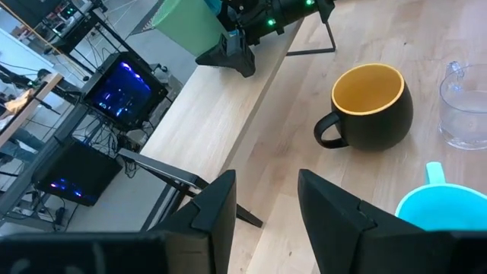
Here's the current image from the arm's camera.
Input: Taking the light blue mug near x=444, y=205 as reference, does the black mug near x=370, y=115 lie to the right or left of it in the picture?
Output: left
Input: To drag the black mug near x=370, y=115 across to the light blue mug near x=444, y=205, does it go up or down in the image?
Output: down
